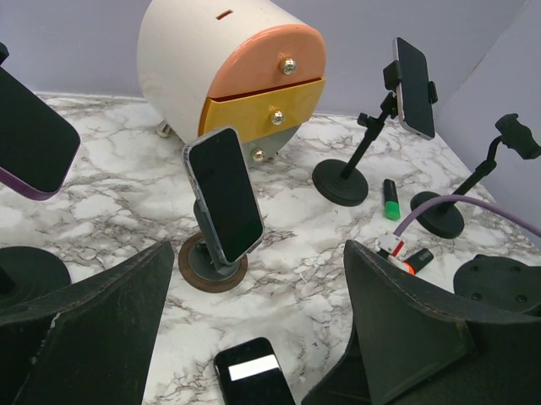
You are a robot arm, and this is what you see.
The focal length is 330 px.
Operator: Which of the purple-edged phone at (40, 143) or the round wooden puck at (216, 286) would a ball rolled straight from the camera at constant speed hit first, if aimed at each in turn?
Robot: the purple-edged phone
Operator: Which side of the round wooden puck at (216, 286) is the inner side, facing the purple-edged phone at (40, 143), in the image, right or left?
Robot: left
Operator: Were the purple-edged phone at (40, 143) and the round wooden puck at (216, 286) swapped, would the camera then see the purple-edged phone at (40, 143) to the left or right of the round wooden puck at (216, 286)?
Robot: right
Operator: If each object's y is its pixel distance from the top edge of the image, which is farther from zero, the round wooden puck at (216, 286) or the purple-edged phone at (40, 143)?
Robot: the round wooden puck
